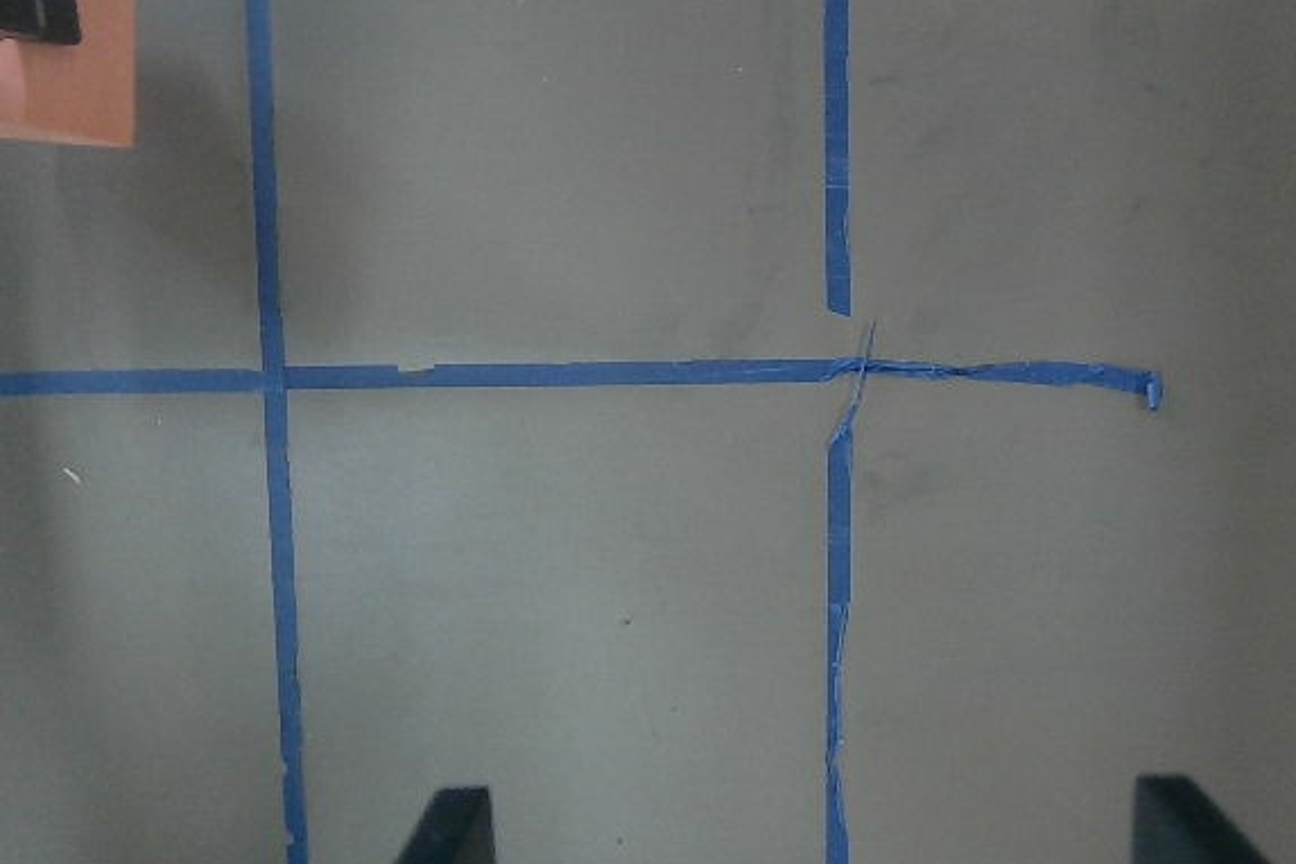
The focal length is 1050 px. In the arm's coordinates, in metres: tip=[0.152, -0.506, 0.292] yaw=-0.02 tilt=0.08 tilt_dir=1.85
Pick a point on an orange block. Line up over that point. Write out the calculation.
Orange block: pixel (62, 91)
Where the gripper would land: (779, 543)
Offset right in the image ≈ -0.253 m
Offset up in the image ≈ 0.179 m
Image right, in the arm's axes = (cos(yaw), sin(yaw)) = (cos(-0.02), sin(-0.02)) = (1.000, -0.020)
Image up, in the arm's axes = (-sin(yaw), cos(yaw)) = (0.020, 1.000)
Move = offset right × image right + offset up × image up = -0.253 × (1.000, -0.020) + 0.179 × (0.020, 1.000) = (-0.249, 0.184) m
New position = tip + move = (0.152, -0.506) + (-0.249, 0.184) = (-0.097, -0.322) m
Length of the move = √((-0.249)² + 0.184²) = 0.310 m
Already lined up (within 0.02 m)? 0.310 ≥ 0.02, so no
